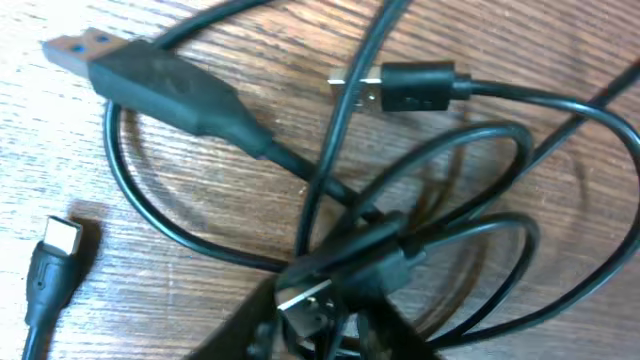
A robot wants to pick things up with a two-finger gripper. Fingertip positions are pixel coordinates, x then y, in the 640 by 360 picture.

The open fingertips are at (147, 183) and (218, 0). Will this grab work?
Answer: Yes

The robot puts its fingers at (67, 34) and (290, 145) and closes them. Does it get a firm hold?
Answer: No

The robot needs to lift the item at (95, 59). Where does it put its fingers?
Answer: [[161, 167], [217, 23]]

